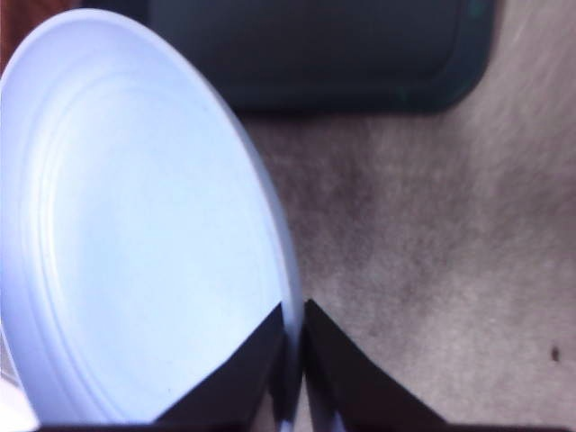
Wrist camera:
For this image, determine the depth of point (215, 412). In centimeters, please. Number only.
6.8

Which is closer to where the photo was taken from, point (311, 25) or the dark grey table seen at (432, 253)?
dark grey table seen at (432, 253)

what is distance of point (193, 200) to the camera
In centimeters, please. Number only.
14.7

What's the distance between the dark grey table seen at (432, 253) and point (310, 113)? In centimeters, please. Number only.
8.9

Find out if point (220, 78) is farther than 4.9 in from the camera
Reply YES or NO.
YES.

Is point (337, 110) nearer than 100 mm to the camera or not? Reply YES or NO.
NO.

